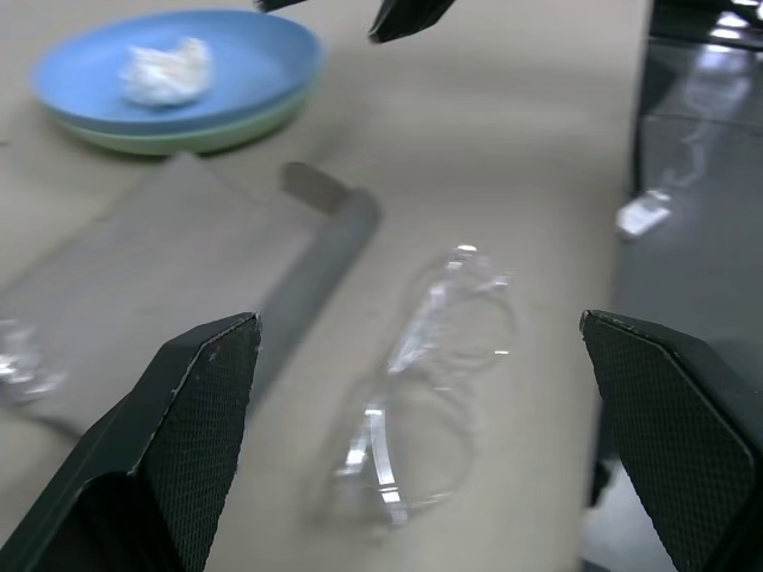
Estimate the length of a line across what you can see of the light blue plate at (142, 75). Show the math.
Actual span ≈ 18.7 cm
Edges: (36, 89), (321, 54)
Span in the image = sqrt((321 - 36)^2 + (89 - 54)^2) = 287 px
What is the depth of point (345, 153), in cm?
30.2
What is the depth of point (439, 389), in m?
0.195
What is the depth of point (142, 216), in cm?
23.5
